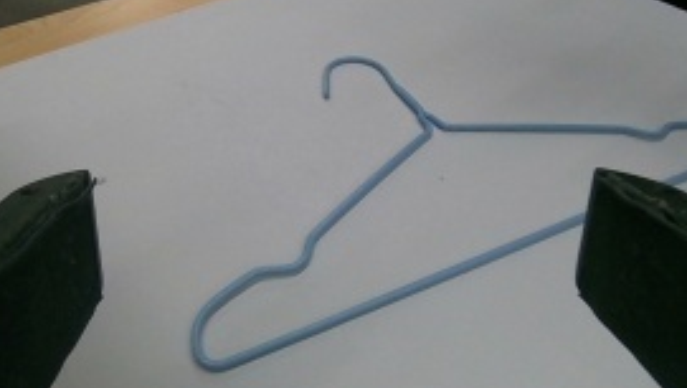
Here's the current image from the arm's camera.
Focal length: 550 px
How far back from the lens is point <36, 107>, in centimeters?
34.9 cm
Which one is deeper in the image, point <176, 232> or point <591, 155>?
point <591, 155>
From this vantage point, how far off is point <199, 67>, in centimeters?
39.9 cm
How far away from the viewer does point <145, 249> sit, in centimeters?
28.2 cm
I'd like the distance from the camera to point <493, 79>. Report lengths in centimeters.
42.6 cm
Depth estimate for point <406, 100>, please. Report lengths in centimeters.
39.7 cm
